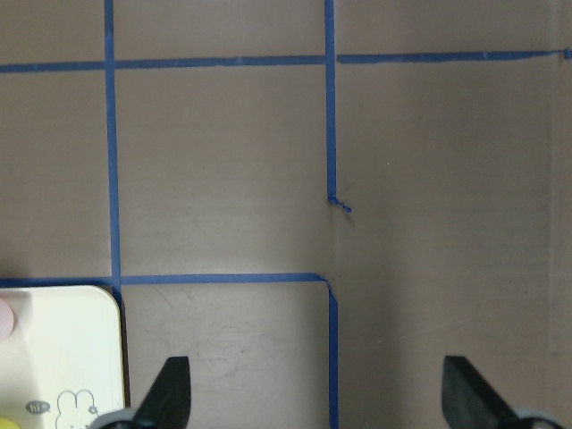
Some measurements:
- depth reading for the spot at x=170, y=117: 0.46 m.
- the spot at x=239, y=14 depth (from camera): 0.45 m.
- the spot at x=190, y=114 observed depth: 0.45 m.
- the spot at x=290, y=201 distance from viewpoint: 0.46 m.
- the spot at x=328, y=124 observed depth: 0.45 m.
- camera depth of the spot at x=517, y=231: 0.45 m.
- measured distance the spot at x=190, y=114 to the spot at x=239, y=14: 0.12 m.
